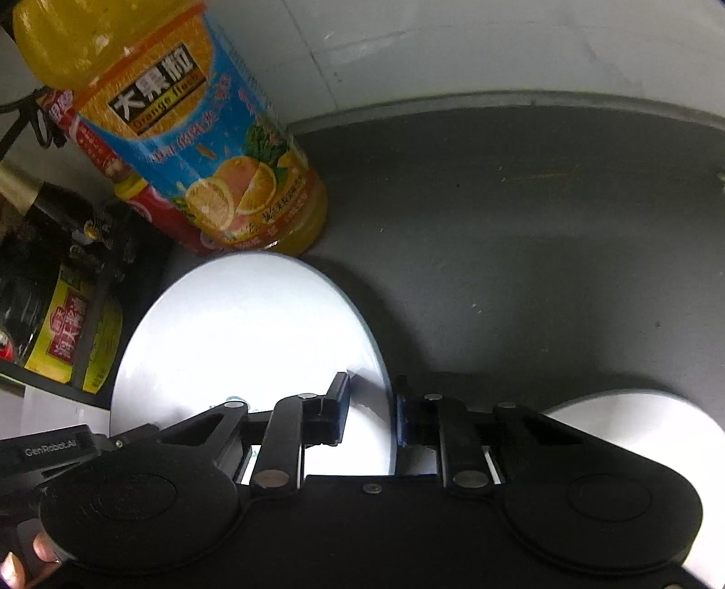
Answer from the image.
Pixel 525,258 sits 16.7 centimeters from the camera.
From where the picture was taken, pixel 433,276 is about 18.0 centimeters away.
From the viewpoint of this photo, pixel 392,321 is 17.7 centimeters away.
Relative to the camera, pixel 611,177 sits at a depth of 16.7 centimeters.
From where the picture was taken, pixel 93,255 is about 21.0 centimeters away.
From where the picture was taken, pixel 516,352 is about 14.9 centimeters away.
